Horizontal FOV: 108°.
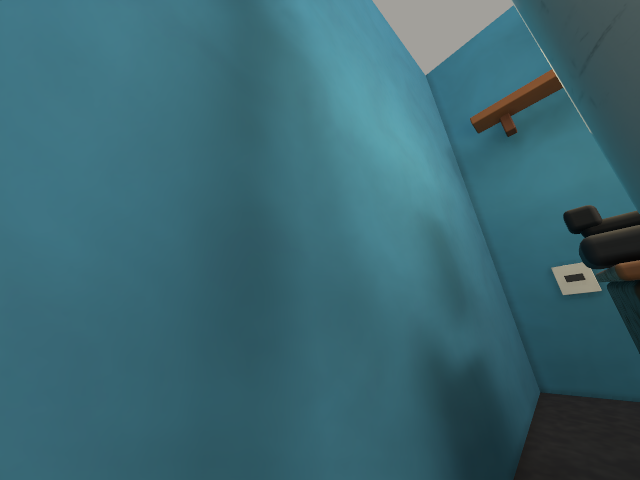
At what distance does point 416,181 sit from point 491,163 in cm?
115.0

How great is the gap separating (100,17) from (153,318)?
1.444ft

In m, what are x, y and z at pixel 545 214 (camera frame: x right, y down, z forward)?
(1.473, -0.167, 1.529)

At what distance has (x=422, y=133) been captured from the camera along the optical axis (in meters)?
1.459

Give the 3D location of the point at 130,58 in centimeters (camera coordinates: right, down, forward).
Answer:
(-28.6, -27.4, 35.3)

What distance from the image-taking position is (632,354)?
1219mm

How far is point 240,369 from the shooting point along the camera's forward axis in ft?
1.057

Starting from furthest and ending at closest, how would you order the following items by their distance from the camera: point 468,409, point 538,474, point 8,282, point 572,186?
point 572,186 → point 538,474 → point 468,409 → point 8,282

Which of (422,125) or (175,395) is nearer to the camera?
(175,395)

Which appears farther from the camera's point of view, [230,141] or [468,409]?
[468,409]

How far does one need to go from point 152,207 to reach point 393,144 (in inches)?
38.59

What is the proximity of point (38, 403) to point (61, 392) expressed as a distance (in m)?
0.014

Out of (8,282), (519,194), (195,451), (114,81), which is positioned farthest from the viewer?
(519,194)

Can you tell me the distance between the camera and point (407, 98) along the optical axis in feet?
4.847

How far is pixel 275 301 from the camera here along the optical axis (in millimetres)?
392

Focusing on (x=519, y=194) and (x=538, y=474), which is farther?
(x=519, y=194)

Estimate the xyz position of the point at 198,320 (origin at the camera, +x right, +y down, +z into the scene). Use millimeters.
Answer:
(-159, 105, 306)

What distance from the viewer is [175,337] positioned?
0.931 feet

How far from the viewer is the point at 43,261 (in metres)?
0.231

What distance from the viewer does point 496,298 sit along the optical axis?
4.696 ft

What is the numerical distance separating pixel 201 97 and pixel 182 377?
44.3 cm

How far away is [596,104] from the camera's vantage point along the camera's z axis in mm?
118

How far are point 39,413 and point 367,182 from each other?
75.4 centimetres
